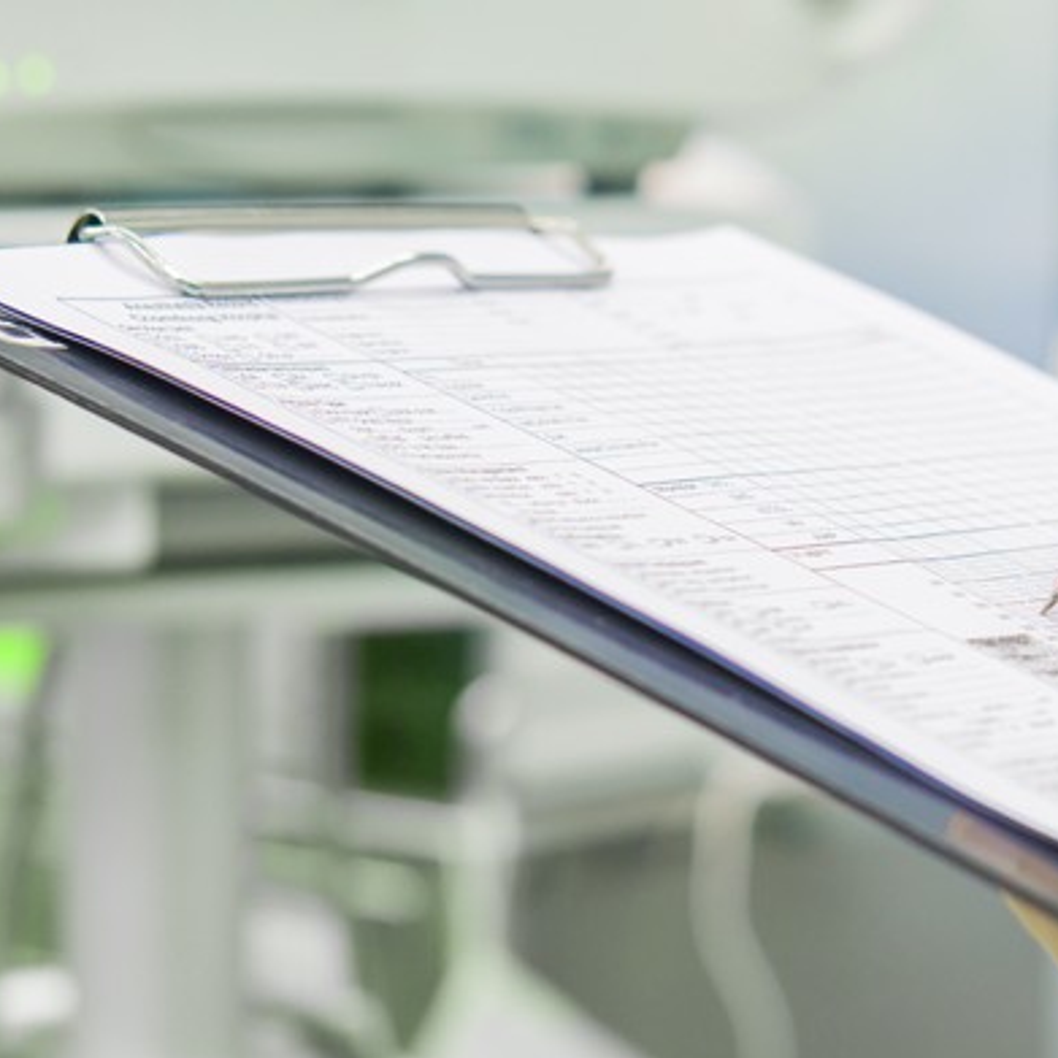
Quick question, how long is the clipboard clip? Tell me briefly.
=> I make the clipboard clip about 10.7 cm.
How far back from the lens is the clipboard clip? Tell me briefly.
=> The camera is 66.6 cm from the clipboard clip.
